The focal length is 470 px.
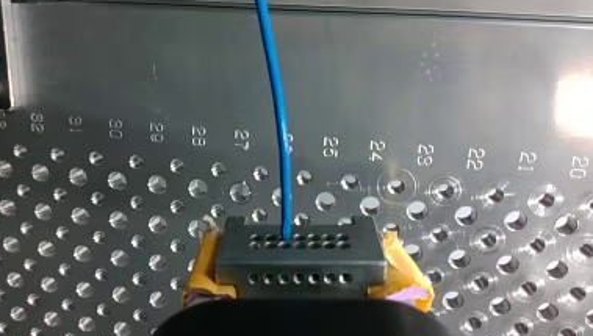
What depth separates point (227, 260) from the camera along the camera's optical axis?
111mm

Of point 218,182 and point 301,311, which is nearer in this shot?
point 301,311

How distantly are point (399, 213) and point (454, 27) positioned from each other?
79mm

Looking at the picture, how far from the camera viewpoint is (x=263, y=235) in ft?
0.40

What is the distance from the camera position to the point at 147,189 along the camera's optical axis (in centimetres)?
22.3

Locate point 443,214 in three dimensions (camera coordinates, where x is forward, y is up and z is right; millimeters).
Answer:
(204, -20, 64)

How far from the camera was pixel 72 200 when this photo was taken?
231 mm

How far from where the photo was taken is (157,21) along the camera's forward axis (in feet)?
0.67

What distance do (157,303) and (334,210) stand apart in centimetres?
10.4

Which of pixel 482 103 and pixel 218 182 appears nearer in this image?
pixel 482 103

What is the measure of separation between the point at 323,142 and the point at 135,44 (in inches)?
3.67

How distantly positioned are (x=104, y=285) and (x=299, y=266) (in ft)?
0.55

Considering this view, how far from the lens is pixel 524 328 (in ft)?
0.69

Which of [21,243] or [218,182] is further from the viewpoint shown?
[21,243]

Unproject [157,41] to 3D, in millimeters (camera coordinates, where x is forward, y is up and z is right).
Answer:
(207, 55, -61)

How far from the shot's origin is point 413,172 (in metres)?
0.20

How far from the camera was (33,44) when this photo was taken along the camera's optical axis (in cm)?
21.6
